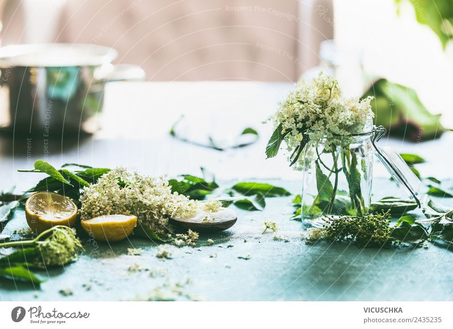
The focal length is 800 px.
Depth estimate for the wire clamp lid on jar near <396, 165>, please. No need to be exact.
960 millimetres
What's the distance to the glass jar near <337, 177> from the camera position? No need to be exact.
969 millimetres
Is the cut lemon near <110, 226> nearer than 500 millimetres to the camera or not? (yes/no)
no
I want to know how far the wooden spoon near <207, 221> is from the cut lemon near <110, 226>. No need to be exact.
117 millimetres
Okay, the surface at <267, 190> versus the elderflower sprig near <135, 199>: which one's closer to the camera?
the elderflower sprig near <135, 199>
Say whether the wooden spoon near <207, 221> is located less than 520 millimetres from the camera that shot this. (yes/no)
no
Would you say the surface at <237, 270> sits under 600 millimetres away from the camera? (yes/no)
no
